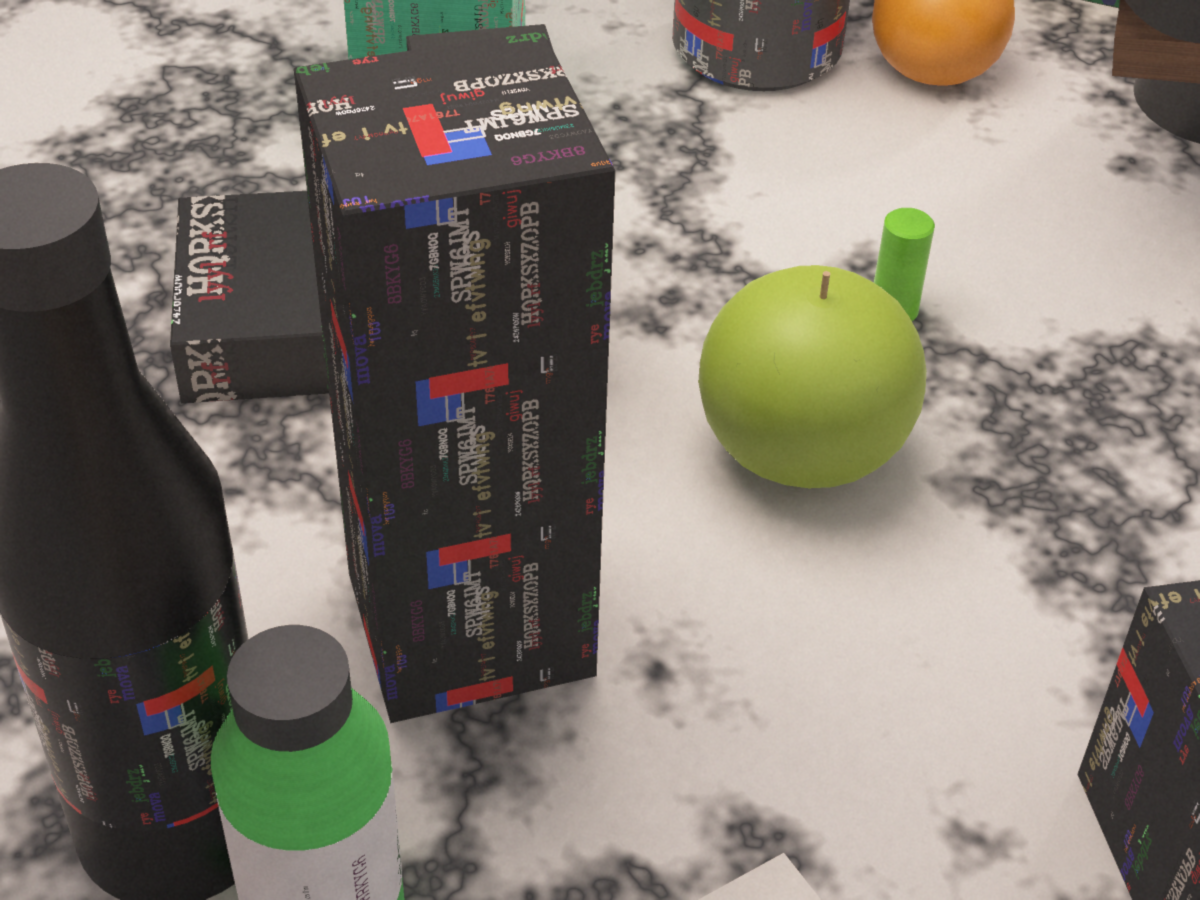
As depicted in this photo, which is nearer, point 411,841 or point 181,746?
point 181,746

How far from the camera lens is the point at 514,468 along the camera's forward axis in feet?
1.689

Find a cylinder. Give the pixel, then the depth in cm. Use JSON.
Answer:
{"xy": [905, 256], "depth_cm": 69.7}

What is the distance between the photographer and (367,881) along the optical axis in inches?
19.42

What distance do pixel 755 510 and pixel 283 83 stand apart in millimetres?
327

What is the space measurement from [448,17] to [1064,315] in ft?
0.899

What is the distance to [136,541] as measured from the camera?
0.432 metres

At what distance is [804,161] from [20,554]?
45.5cm

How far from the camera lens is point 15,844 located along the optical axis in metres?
0.545

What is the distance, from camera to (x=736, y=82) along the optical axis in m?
0.827

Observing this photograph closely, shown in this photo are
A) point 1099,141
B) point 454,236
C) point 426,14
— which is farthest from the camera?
point 1099,141

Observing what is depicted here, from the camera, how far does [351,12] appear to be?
73.9cm

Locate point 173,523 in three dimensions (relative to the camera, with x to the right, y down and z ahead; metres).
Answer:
(-0.102, 0.018, 0.438)

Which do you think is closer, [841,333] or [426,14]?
[841,333]

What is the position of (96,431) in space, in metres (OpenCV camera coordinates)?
(-0.115, -0.004, 0.418)

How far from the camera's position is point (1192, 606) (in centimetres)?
50.3

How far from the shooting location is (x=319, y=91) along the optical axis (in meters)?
0.472

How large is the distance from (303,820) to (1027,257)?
422 millimetres
